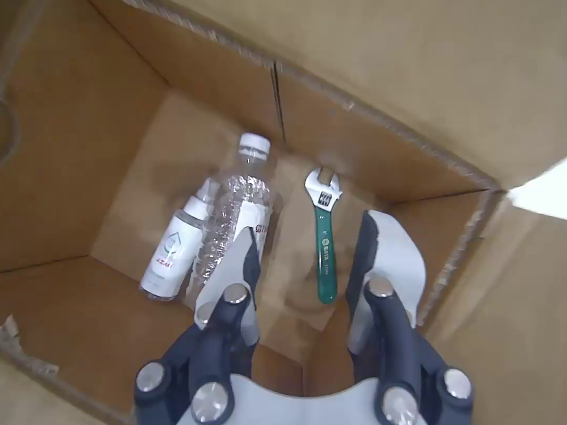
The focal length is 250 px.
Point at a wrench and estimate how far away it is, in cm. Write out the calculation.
Location: (323, 238)
Endpoints: (320, 167), (336, 298)
Apparent span = √((336 − 320)² + (298 − 167)²) = 132 px
True span ≈ 15.0 cm
Distance from the camera = focal length × true span / apparent span = 250 × 15.0 / 132 = 28.4 cm
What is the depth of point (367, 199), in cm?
28.7
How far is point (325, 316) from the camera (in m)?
0.296
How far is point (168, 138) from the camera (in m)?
0.270
